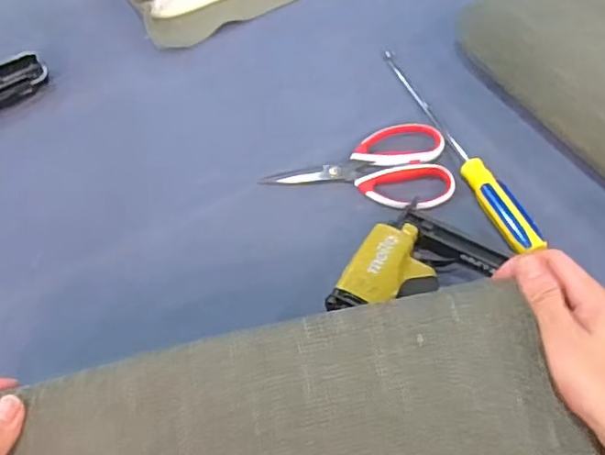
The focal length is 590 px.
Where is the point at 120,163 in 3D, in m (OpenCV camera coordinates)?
(-0.191, -0.067, 0.625)

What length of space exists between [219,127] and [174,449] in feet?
1.20

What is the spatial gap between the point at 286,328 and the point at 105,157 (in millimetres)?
324

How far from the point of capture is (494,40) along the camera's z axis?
63.1cm

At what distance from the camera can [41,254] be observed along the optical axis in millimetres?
572

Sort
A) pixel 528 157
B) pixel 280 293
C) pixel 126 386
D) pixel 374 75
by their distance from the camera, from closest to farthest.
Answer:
pixel 126 386 < pixel 280 293 < pixel 528 157 < pixel 374 75

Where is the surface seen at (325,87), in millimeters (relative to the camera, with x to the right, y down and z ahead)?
(27, -160, 680)

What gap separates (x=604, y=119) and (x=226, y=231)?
0.38 m

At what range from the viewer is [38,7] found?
715mm

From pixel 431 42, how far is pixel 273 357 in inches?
18.22

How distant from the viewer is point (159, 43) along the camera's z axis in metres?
0.68

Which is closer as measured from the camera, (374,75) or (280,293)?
(280,293)

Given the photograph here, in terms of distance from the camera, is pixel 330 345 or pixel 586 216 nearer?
pixel 330 345

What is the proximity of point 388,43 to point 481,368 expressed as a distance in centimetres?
43.0

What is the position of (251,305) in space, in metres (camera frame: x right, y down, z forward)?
(-0.048, 0.073, 0.556)

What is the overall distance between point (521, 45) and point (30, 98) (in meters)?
0.53

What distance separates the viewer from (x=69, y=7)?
2.333 feet

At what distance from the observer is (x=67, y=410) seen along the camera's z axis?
39.4 cm

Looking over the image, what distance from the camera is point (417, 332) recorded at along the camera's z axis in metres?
0.42

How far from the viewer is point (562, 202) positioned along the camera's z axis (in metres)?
0.58

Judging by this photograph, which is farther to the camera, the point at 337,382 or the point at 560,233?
the point at 560,233

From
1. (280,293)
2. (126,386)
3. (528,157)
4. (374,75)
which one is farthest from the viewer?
(374,75)

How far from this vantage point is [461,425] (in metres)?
0.40
